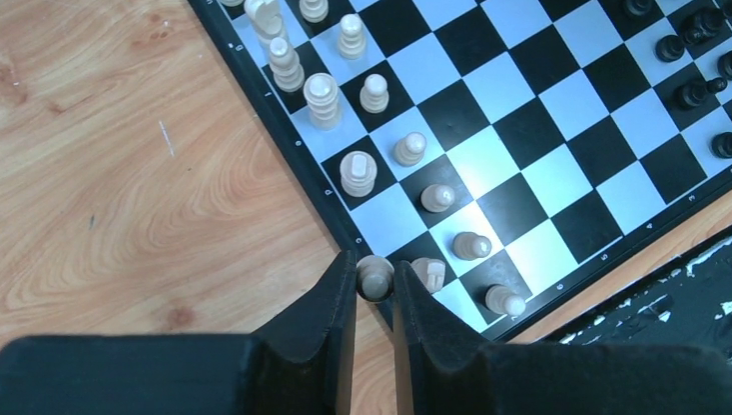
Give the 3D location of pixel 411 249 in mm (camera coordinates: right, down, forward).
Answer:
(26, 23, 239)

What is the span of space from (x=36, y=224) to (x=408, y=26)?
24.1cm

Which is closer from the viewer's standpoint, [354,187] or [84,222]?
[354,187]

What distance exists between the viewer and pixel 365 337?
0.821 ft

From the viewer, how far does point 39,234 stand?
0.814 feet

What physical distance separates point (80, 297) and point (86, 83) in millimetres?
124

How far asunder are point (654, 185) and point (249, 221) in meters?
0.238

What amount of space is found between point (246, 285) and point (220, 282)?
0.049 feet

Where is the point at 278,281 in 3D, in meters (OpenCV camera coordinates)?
(-0.051, 0.043, 0.251)

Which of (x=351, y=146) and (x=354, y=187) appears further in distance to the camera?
(x=351, y=146)

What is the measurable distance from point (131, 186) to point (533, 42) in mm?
248

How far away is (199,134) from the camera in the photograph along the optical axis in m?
0.255

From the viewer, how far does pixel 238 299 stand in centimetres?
25.0

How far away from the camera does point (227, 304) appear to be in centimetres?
24.9

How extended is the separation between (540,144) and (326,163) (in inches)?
4.85

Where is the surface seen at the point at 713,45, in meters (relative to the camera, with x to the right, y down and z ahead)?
(0.210, -0.098, 0.254)

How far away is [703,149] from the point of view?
9.80 inches

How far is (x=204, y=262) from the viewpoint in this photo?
0.251 metres

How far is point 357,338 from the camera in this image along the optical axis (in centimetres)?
25.0

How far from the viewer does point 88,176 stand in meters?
0.251

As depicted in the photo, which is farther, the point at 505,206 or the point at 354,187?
the point at 505,206
